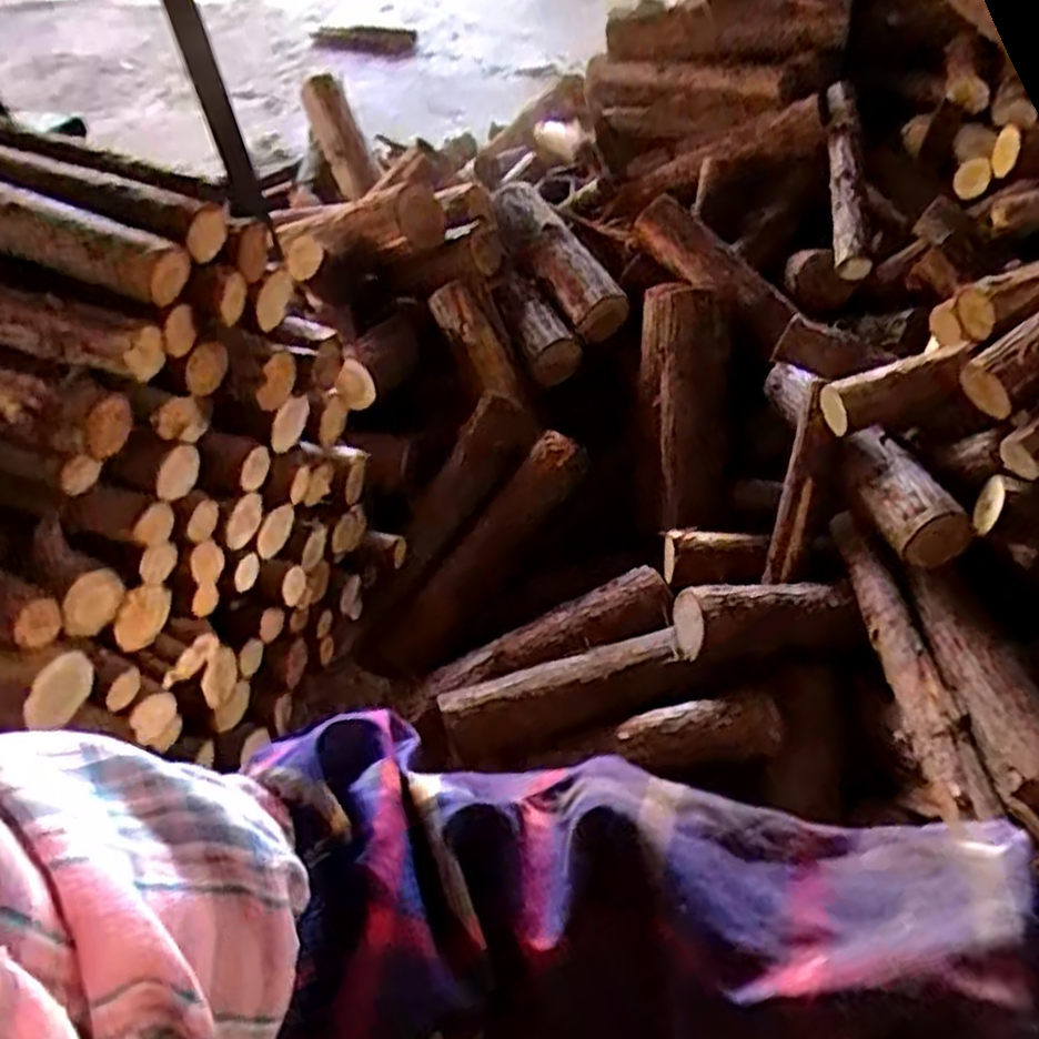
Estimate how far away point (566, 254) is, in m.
1.598
